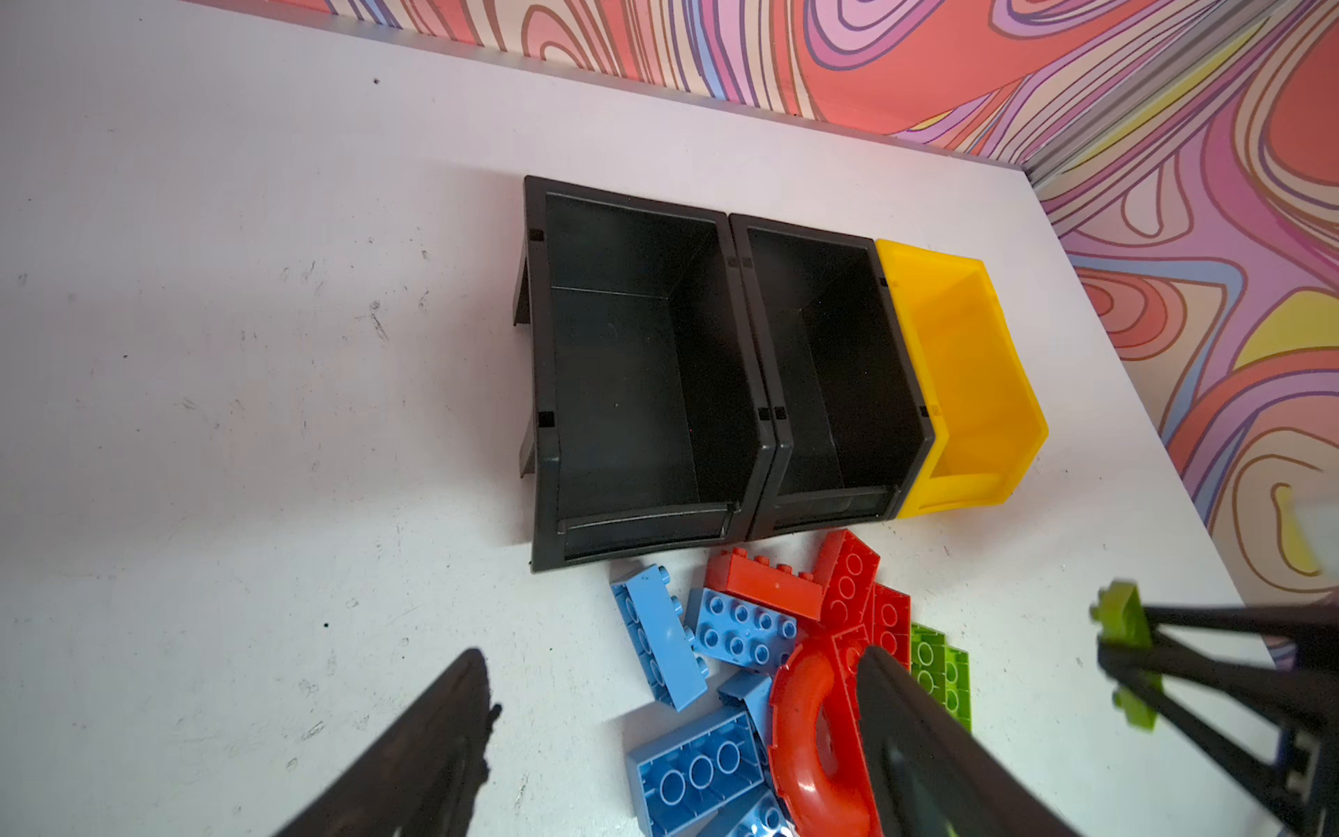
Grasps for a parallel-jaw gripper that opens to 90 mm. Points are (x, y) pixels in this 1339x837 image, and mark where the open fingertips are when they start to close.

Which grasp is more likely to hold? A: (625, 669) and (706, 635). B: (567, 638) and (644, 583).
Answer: A

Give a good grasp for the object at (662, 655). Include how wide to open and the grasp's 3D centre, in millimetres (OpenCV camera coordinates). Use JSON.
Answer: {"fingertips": [[622, 655], [690, 608]], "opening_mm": 46, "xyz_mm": [-7, 114, 261]}

